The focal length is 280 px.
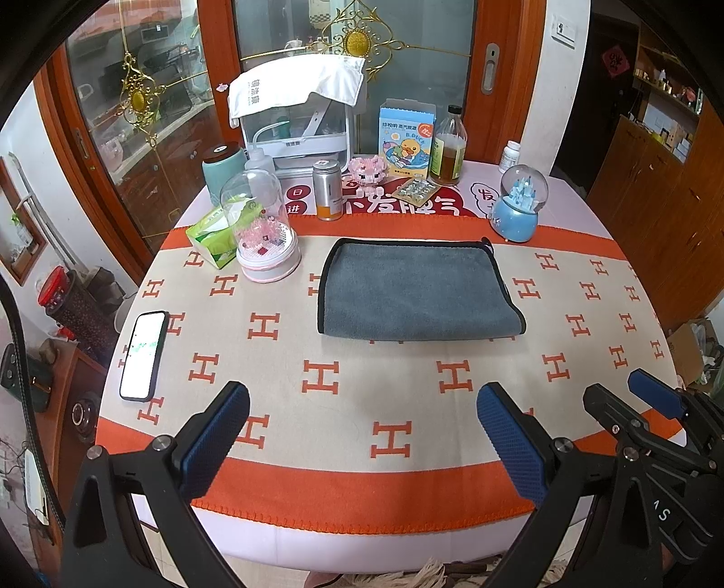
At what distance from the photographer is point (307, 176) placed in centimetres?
62.7

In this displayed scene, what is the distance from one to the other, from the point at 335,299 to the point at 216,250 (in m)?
0.228

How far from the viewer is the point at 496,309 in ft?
1.237

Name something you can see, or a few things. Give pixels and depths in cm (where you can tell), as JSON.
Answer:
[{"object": "pink glass dome", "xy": [267, 226]}, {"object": "phone", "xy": [144, 355], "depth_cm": 34.2}, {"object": "grey towel", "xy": [416, 290], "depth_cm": 40.6}]

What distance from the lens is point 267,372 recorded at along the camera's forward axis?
1.134ft

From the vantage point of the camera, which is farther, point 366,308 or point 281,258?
point 281,258

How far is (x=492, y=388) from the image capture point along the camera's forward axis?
0.101 metres

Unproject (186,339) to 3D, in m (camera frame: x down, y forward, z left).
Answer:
(0.051, 0.371, 0.269)

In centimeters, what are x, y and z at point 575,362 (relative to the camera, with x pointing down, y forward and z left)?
(8.8, 33.9, -34.2)

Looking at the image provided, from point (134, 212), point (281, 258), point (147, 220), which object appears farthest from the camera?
point (147, 220)

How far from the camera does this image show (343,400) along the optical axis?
1.067 ft

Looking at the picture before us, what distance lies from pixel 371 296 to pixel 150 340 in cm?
36.6

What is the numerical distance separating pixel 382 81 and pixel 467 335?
0.670 m

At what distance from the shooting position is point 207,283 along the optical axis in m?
0.433

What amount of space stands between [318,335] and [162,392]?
256mm

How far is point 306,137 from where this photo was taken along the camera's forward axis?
0.517 metres

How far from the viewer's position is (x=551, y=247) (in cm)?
48.5

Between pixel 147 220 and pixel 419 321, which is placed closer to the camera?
pixel 419 321
